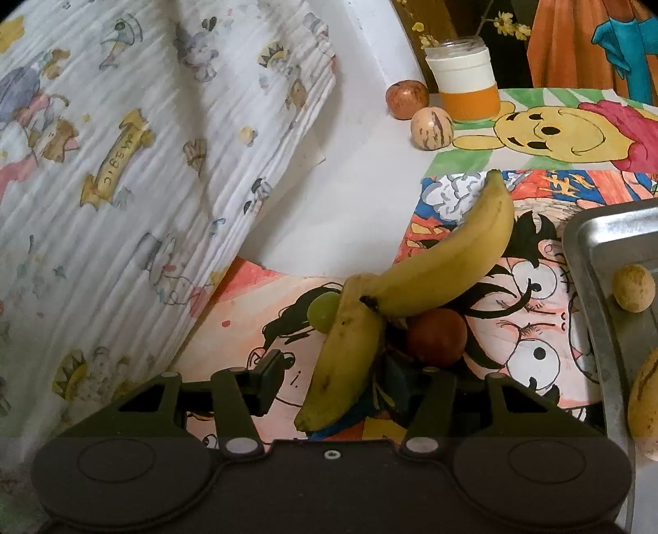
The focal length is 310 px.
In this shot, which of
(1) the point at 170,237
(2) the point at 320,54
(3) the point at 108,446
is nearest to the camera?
(3) the point at 108,446

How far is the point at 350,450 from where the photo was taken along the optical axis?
54 millimetres

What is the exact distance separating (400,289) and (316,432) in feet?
0.297

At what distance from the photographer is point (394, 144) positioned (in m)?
0.359

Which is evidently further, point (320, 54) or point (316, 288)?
point (320, 54)

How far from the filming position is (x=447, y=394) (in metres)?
0.075

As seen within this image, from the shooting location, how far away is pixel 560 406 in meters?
0.109

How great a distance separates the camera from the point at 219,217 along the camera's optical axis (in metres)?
0.234

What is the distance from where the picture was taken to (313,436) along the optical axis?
0.507 feet

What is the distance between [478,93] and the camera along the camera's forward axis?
0.291 meters

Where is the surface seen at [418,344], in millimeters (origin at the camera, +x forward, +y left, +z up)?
(146, -42, -30)

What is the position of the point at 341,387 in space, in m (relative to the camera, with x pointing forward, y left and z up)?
(0.144, -0.004, -0.051)

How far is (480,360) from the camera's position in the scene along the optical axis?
14.6 centimetres

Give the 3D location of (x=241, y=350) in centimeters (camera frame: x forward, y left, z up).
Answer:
(22.4, 7.0, -5.1)

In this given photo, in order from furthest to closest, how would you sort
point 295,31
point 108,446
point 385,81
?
point 385,81 → point 295,31 → point 108,446

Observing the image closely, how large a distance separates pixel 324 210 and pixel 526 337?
9.12 inches

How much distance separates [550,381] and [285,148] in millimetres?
274

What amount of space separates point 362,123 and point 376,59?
0.146m

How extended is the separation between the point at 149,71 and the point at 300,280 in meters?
0.209

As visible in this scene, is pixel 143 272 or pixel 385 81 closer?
pixel 143 272

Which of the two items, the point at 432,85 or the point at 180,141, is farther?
the point at 432,85

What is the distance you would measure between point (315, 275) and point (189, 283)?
4.02 inches

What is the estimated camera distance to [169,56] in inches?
6.21
